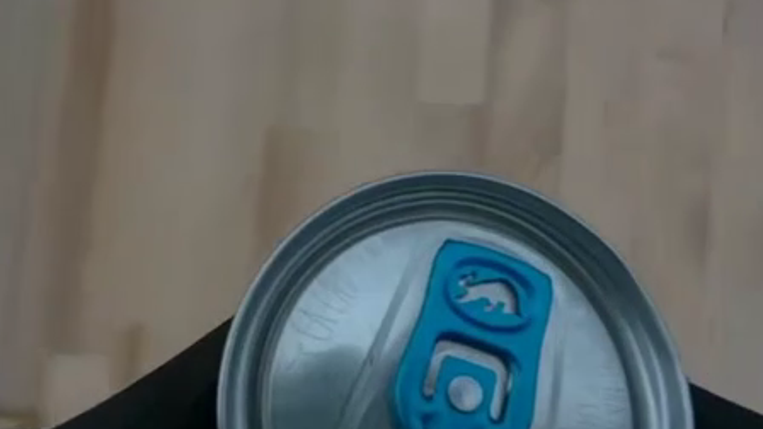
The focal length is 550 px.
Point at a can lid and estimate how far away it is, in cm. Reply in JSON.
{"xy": [453, 414], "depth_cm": 6.0}
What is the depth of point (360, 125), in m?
0.353
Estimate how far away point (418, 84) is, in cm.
35.1
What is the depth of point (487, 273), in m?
0.066
